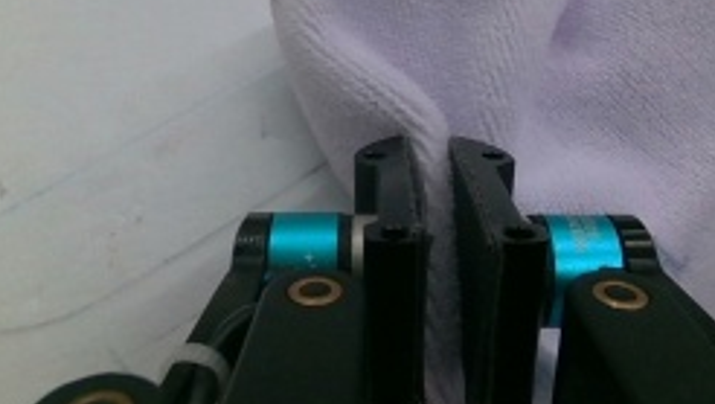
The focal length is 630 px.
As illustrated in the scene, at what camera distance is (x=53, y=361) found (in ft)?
0.326

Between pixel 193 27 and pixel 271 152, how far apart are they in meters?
0.037

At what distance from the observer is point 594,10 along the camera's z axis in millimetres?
123

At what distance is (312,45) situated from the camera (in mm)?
101

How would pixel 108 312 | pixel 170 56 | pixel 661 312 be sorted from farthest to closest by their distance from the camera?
pixel 170 56
pixel 108 312
pixel 661 312

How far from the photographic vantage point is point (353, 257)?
8.0 centimetres

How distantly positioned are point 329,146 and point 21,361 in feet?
0.190

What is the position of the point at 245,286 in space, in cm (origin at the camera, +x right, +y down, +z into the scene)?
(-1.4, 1.0, 7.9)

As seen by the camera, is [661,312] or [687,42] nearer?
[661,312]

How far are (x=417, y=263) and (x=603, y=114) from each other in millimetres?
57

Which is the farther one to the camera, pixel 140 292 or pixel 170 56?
pixel 170 56

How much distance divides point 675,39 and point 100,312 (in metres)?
0.114

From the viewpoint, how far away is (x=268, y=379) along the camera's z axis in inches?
2.30

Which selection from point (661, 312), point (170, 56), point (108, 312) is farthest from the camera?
point (170, 56)

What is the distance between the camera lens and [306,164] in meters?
0.108

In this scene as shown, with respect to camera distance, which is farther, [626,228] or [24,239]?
[24,239]

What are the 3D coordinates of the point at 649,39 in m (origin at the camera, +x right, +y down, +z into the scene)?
(0.056, -0.031, 0.118)

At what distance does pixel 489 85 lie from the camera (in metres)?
0.108

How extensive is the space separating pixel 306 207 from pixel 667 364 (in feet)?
0.205

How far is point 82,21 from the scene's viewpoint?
130 mm

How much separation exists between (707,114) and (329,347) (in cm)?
8.8

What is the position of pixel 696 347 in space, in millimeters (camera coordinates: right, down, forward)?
(33, 14, 62)

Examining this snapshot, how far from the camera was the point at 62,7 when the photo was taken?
0.432ft
